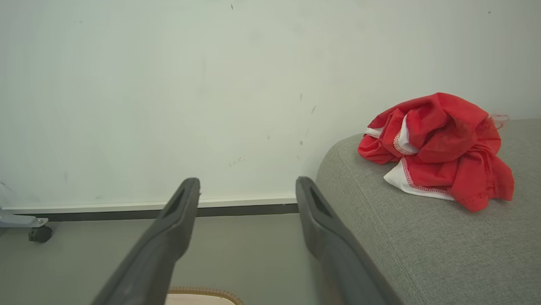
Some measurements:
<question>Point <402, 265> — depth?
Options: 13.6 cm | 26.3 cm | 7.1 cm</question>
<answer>26.3 cm</answer>
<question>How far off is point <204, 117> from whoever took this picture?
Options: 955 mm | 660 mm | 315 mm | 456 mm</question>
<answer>660 mm</answer>
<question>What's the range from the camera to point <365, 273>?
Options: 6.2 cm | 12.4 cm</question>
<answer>6.2 cm</answer>
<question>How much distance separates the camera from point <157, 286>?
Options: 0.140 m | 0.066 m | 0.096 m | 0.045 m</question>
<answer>0.066 m</answer>
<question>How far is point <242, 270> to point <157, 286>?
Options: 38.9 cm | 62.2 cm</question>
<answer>62.2 cm</answer>
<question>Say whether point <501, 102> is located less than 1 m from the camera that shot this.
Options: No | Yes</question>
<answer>Yes</answer>
